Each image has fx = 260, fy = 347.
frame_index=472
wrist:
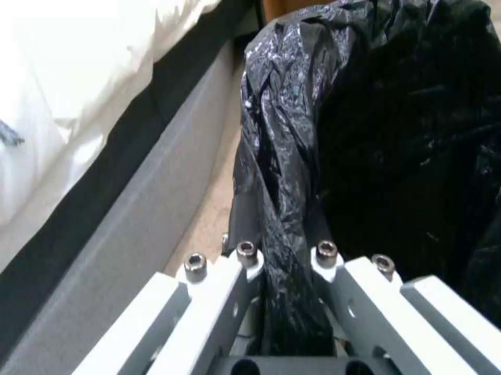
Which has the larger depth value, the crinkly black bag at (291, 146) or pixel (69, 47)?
Pixel (69, 47).

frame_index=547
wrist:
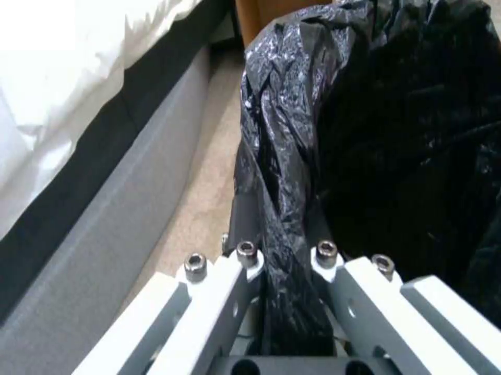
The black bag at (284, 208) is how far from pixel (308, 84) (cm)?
4.3 centimetres.

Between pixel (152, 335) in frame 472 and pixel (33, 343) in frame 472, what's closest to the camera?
Pixel (152, 335) in frame 472.

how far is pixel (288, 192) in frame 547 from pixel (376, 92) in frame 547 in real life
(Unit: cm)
9.3 centimetres.

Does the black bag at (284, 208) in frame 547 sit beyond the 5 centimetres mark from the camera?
Yep.

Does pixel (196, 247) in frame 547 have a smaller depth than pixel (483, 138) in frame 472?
Nope.

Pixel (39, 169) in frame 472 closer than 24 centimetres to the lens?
Nope.

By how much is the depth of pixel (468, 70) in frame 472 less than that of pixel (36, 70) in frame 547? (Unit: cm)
19.4 centimetres.

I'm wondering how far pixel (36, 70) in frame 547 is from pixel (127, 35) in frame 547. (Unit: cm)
19.7 centimetres.

